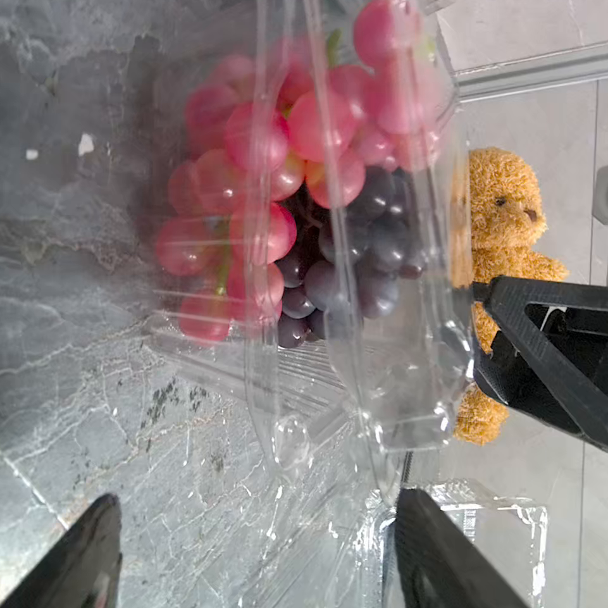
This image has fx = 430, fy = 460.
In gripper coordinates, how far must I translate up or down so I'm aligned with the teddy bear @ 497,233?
71 mm down

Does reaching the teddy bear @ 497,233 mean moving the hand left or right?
right

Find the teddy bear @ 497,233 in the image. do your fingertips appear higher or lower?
lower

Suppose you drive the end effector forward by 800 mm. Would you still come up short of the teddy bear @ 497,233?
no

